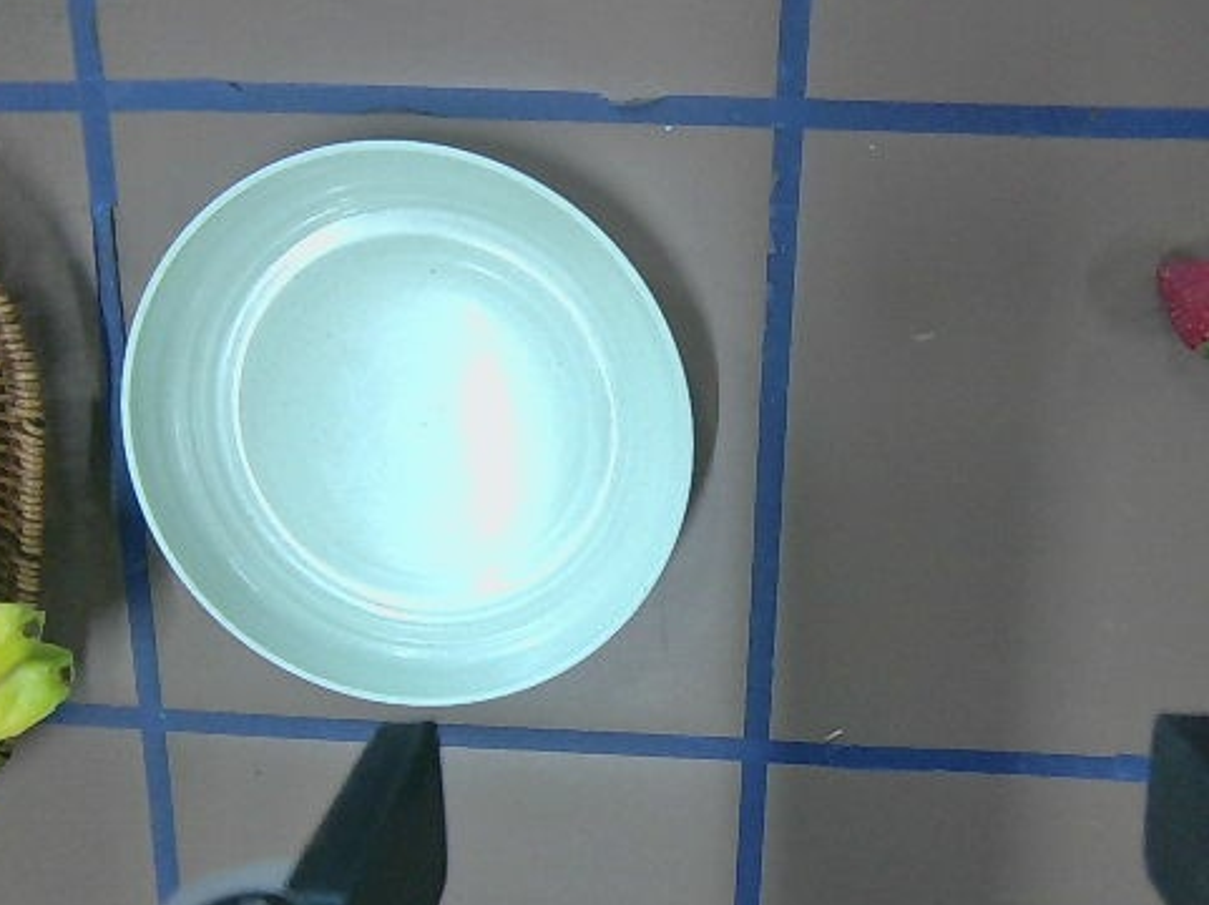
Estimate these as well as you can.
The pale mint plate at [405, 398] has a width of 19.5 centimeters.
